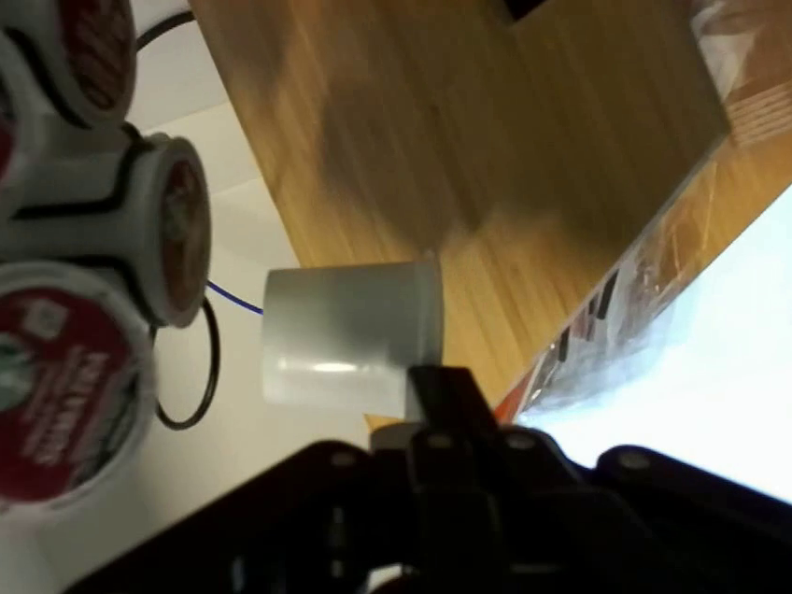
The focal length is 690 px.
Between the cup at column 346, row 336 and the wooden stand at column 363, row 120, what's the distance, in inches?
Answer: The Euclidean distance from the cup to the wooden stand measures 4.5 in.
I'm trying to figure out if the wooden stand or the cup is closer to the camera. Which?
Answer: Looking at the wooden stand and the cup, what sits nearer the lens is the cup.
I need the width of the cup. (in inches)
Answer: The breadth of the cup is about 1.9 in.
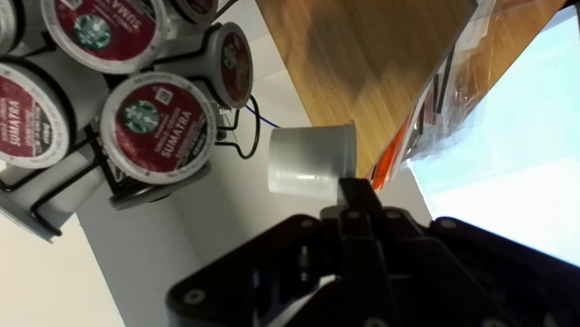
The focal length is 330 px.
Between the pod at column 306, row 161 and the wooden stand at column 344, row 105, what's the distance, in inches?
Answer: The Euclidean distance from the pod to the wooden stand measures 5.1 in.
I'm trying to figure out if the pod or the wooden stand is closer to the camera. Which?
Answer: Looking at the pod and the wooden stand, what sits nearer the lens is the pod.
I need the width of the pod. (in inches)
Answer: The breadth of the pod is about 1.9 in.
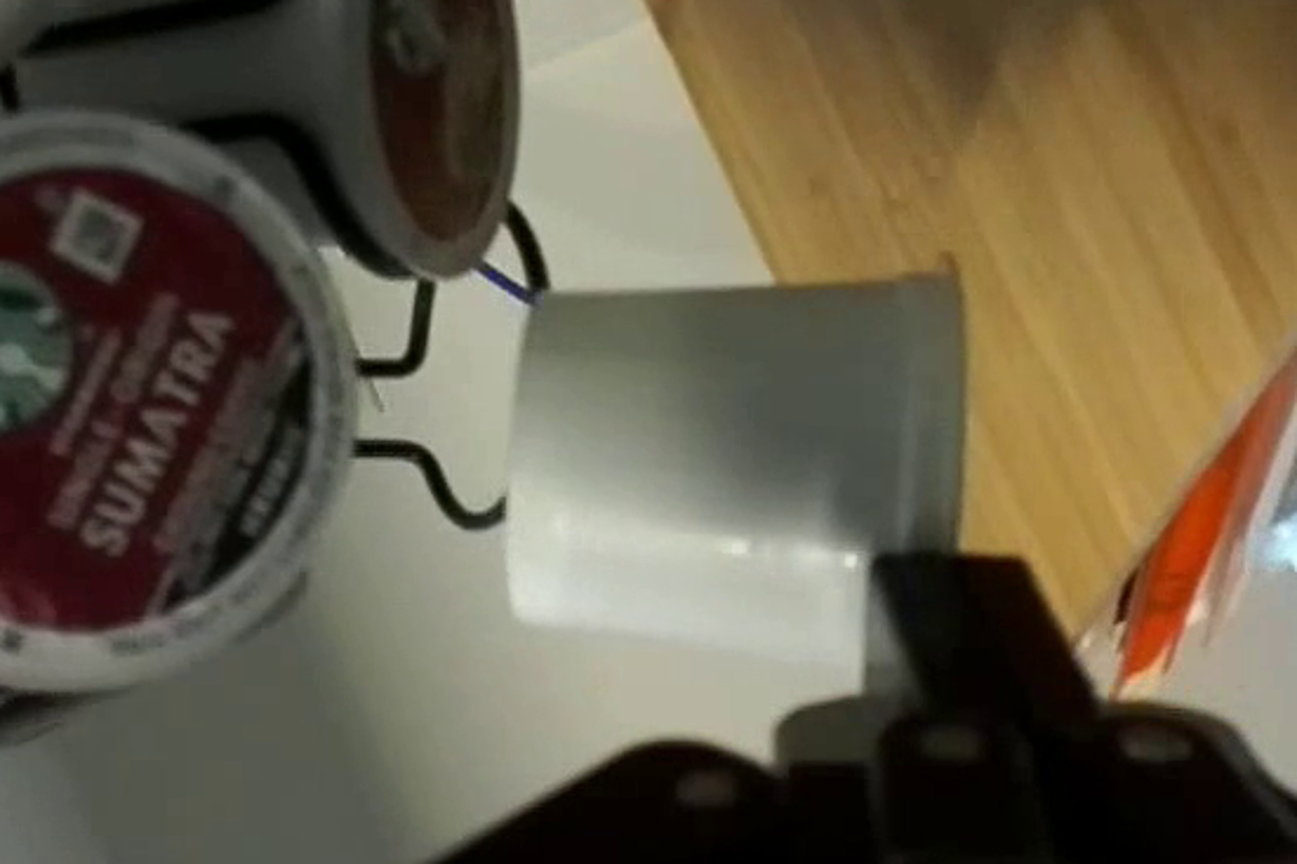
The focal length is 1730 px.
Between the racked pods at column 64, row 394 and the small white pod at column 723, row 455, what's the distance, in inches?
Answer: The Euclidean distance from the racked pods to the small white pod measures 2.5 in.
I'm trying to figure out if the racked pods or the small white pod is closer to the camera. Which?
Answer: Looking at the racked pods and the small white pod, what sits nearer the lens is the racked pods.
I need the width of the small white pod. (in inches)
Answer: The breadth of the small white pod is about 1.9 in.
